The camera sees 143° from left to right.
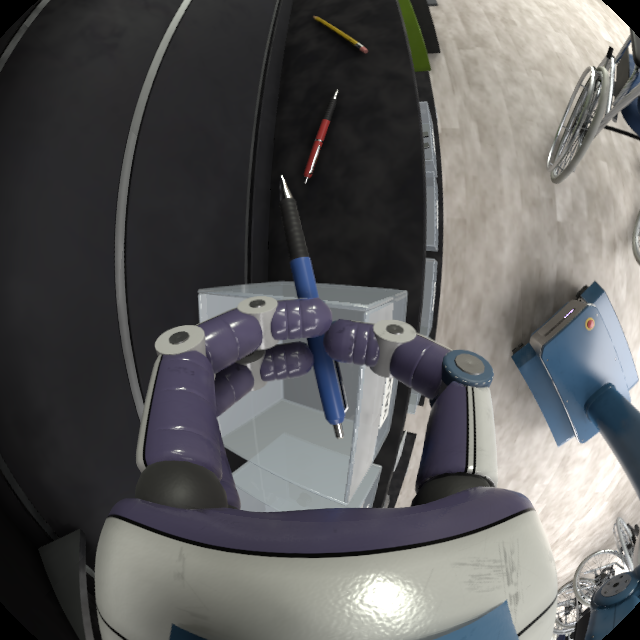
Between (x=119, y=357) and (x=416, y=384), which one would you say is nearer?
(x=416, y=384)

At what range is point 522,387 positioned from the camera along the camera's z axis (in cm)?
95.5

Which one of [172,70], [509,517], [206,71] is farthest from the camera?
[206,71]

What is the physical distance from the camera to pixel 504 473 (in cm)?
102.4

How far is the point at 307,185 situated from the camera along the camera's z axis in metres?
0.28

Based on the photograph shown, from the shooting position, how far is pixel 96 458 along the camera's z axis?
145 mm

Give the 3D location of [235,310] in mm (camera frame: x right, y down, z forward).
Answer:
(-31, -4, 92)

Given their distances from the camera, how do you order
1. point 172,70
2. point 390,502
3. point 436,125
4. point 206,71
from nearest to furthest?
point 172,70, point 206,71, point 436,125, point 390,502

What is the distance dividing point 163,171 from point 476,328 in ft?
4.08

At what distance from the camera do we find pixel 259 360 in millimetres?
105

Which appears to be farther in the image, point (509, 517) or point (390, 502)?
point (390, 502)

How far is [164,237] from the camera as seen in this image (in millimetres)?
199

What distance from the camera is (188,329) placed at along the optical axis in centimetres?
7.9

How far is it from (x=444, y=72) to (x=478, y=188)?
74.5 centimetres

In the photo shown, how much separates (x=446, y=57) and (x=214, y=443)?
181.1cm

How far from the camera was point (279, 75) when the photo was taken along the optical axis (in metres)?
0.27

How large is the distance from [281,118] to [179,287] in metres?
0.27

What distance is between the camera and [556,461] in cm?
85.1

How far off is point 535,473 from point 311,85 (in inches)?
73.74

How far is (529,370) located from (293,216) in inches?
43.88

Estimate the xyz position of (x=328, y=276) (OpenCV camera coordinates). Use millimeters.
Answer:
(10, -50, 294)

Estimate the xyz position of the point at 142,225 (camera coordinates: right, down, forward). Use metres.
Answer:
(-0.155, -0.082, 0.176)

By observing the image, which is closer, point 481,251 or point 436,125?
point 436,125
